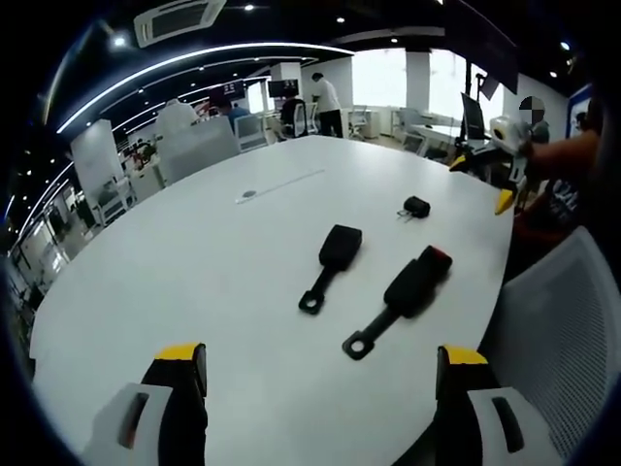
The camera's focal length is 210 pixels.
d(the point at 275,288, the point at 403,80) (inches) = 187
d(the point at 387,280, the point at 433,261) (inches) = 3
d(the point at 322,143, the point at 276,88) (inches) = 115
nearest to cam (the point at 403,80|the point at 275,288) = point at 275,288
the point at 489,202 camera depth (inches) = 17
